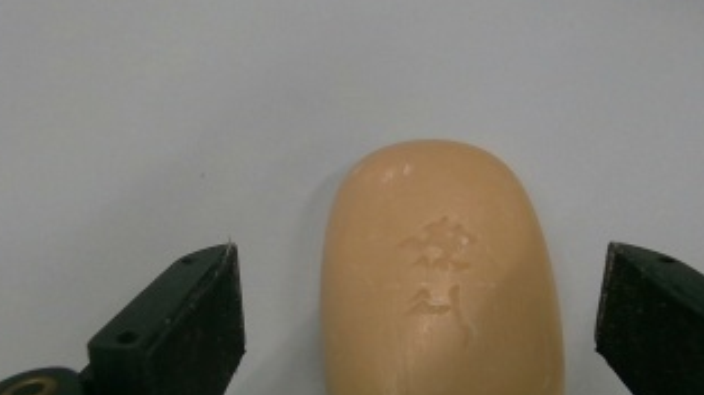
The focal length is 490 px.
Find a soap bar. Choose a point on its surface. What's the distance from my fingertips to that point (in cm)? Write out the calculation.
Where the fingertips would meet: at (411, 277), depth ≈ 11.4 cm
Soap bar: at (440, 324), depth ≈ 11.0 cm
Ahead = object depth − fingertip depth = 11.0 − 11.4 = -0.4 cm
Right of the fingertips ≈ 0.6 cm
Down from the fingertips ≈ 1.0 cm
Straight-line distance = √(ahead² + right² + down²) = √((-0.4)² + 0.6² + 1.0²) = 1.2 cm
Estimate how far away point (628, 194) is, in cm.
15.0
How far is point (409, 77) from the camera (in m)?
0.171
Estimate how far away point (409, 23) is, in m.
0.182
